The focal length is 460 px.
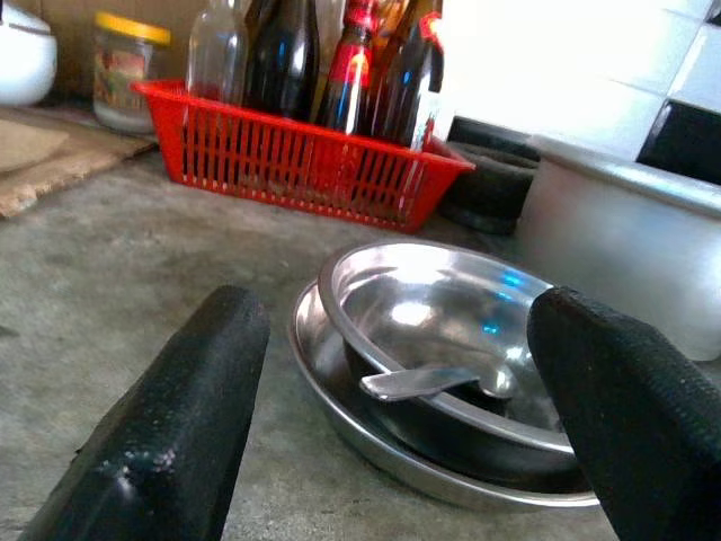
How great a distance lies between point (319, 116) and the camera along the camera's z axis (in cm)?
45.1

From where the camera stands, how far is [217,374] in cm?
6.9

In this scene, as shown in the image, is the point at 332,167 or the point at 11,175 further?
the point at 332,167

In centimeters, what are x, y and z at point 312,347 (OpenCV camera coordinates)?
(-2.2, 3.7, 20.3)

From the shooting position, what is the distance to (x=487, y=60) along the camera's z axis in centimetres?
62.9

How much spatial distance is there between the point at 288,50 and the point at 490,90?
32.9 cm

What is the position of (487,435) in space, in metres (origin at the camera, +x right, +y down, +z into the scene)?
(0.040, 0.054, 0.145)

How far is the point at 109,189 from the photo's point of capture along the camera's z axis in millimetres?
384

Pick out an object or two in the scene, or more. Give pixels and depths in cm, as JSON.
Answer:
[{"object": "spoon", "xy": [435, 380], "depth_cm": 15.4}]

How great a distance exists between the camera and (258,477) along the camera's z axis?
0.539 feet

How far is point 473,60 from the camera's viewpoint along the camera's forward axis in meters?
0.63

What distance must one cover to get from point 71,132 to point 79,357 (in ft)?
1.30

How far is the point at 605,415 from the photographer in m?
0.07

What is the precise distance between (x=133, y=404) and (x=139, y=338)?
17.5 centimetres

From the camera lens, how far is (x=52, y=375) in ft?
0.60

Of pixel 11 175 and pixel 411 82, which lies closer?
pixel 11 175

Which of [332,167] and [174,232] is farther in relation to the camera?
[332,167]

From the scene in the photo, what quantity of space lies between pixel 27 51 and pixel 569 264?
1.961 feet
